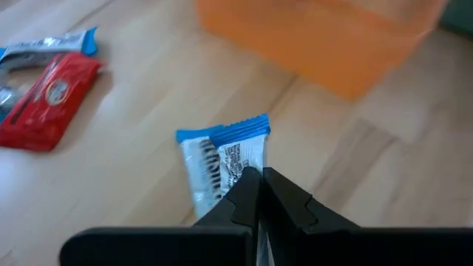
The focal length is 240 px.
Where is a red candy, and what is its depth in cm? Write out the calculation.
Position in the image: (35, 124)
Endpoints: (17, 148), (88, 57)
Span in pixels = √((88 − 17)² + (148 − 57)²) = 115 px
Real span ≈ 8.6 cm
Depth = focal length × real span / span in pixels = 240 × 8.6 / 115 = 17.9 cm
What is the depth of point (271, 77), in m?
0.200
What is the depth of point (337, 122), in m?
0.181
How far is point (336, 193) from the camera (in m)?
0.158
